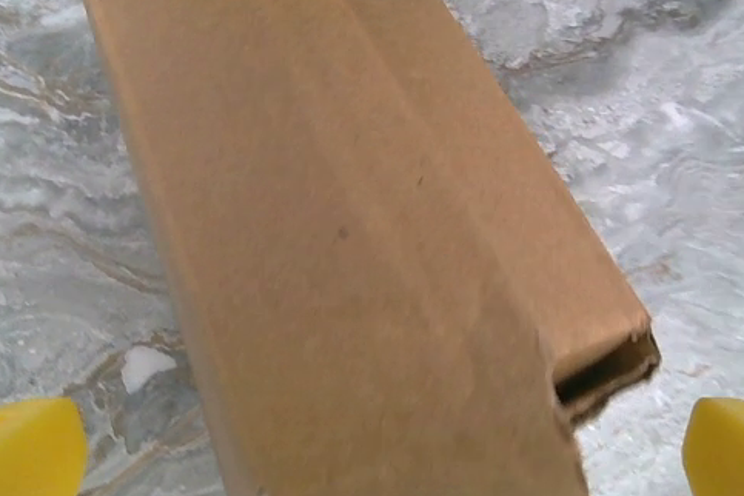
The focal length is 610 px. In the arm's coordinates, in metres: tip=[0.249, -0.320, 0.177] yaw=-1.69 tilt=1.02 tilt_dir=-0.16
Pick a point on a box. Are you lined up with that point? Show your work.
Box: pixel (361, 319)
Where the gripper would land if lowered vertically: (382, 433)
Offset right in the image ≈ -0.004 m
Offset up in the image ≈ 0.011 m
Image right, in the arm's axes = (cos(yaw), sin(yaw)) = (cos(-1.69), sin(-1.69)) = (-0.119, -0.993)
Image up, in the arm's axes = (-sin(yaw), cos(yaw)) = (0.993, -0.119)
Move = offset right · image right + offset up · image up = -0.004 · (-0.119, -0.993) + 0.011 · (0.993, -0.119) = (0.011, 0.003) m
Goal = tip + move = (0.249, -0.320) + (0.011, 0.003) = (0.260, -0.317) m
Length of the move = √(0.011² + 0.003²) = 0.011 m
Lined up (within 0.02 m)? 0.011 < 0.02, so yes
